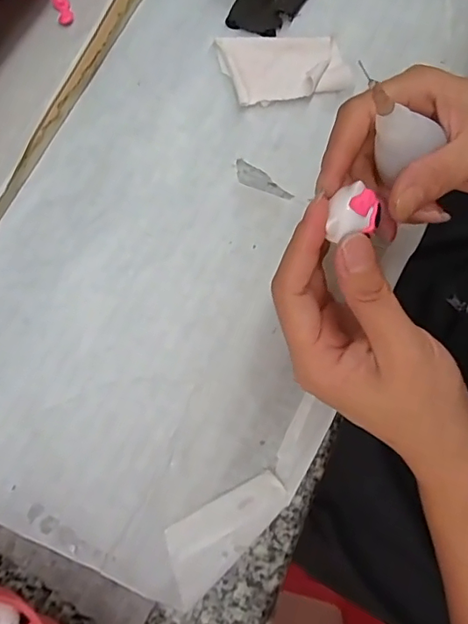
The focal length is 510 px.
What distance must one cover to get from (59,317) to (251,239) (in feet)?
0.38

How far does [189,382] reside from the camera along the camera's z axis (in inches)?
11.43

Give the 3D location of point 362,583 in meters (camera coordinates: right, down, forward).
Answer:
(0.090, 0.178, 0.385)

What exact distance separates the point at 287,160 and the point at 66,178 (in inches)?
5.30

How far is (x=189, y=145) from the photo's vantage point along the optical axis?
0.992ft

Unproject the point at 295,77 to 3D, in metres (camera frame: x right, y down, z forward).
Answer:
(0.039, -0.150, 0.297)

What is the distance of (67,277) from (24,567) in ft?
0.47

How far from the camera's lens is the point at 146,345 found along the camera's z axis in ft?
0.96

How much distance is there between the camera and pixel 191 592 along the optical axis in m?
0.28

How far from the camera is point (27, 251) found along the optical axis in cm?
30.4

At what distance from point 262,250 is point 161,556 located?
0.16 meters

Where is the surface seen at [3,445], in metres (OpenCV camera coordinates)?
(-0.118, 0.065, 0.294)

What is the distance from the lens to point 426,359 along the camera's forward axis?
0.657 ft

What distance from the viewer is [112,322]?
0.29 metres

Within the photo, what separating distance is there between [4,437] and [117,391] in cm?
6.2

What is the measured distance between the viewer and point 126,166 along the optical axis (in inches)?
11.90

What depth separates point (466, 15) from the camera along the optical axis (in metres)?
0.30

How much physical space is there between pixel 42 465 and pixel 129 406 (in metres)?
0.05
